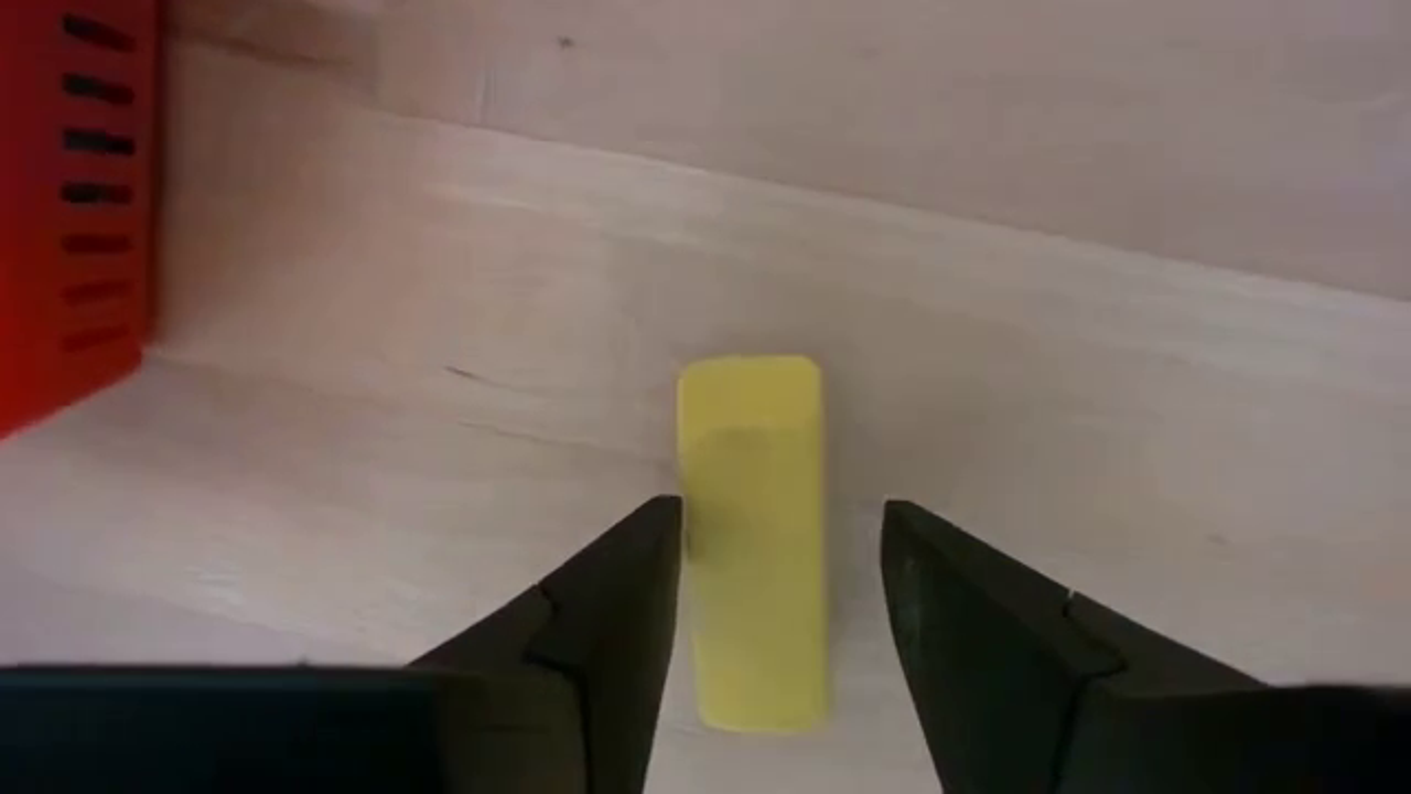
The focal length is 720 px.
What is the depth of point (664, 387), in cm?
11.4
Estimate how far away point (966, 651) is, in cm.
7.8
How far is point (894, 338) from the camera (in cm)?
10.9
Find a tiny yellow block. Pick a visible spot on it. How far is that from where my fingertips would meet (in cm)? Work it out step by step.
Where the fingertips would meet: at (778, 529), depth ≈ 11.0 cm
Tiny yellow block: at (755, 578), depth ≈ 10.8 cm
Forward = object depth − fingertip depth = 10.8 − 11.0 = -0.2 cm
Right of the fingertips ≈ -0.4 cm
Down from the fingertips ≈ 0.7 cm
Straight-line distance = √(forward² + right² + down²) = √((-0.2)² + (-0.4)² + 0.7²) = 0.8 cm
